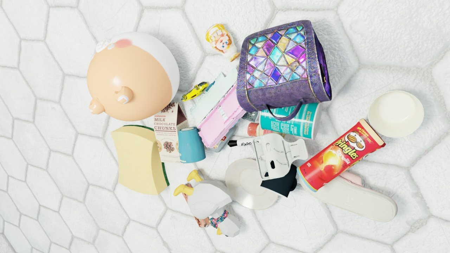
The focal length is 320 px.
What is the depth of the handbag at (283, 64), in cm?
78.1
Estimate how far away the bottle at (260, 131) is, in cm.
95.7
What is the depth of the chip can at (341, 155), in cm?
83.5
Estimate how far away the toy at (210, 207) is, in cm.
109.4
